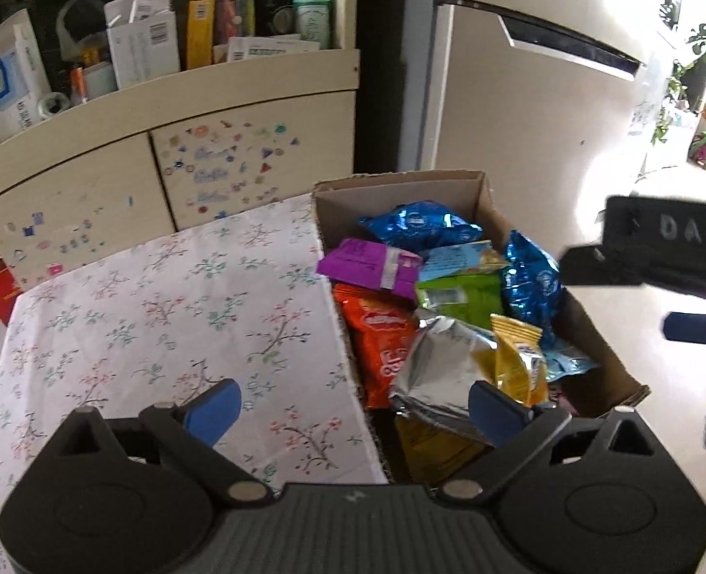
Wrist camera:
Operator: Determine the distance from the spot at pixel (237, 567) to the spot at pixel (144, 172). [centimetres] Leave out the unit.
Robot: 44.3
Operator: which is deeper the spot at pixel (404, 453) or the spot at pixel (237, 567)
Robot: spot at pixel (404, 453)
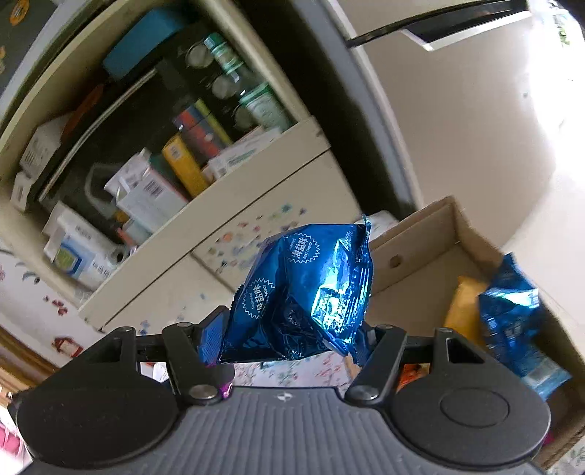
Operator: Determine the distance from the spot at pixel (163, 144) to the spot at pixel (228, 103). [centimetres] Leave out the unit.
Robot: 12.2
